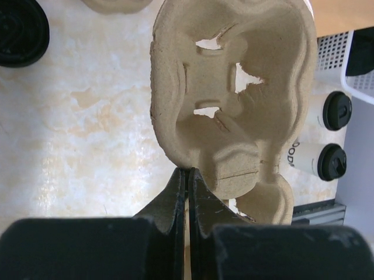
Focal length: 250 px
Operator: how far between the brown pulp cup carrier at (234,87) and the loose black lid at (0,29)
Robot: I get 11.4 in.
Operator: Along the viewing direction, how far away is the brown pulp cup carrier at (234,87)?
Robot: Around 7.0 in.
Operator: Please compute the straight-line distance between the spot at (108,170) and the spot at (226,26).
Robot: Close to 13.3 in.
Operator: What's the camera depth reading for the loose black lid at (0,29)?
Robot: 11.5 in, roughly.
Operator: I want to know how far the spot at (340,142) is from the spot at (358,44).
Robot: The distance is about 12.3 in.
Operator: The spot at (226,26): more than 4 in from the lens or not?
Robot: Yes
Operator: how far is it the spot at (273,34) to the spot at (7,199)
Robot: roughly 15.6 in
